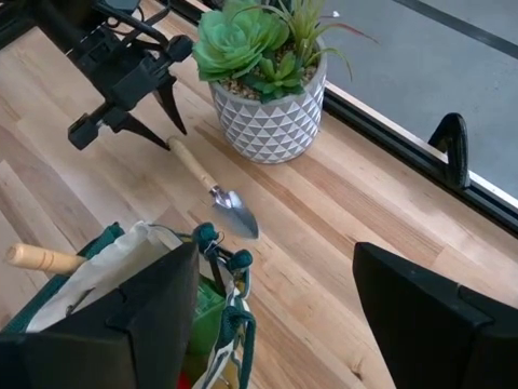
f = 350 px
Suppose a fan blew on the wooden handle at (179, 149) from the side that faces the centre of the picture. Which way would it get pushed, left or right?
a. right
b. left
b.
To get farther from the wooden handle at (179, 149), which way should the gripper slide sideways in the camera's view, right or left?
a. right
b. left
a.
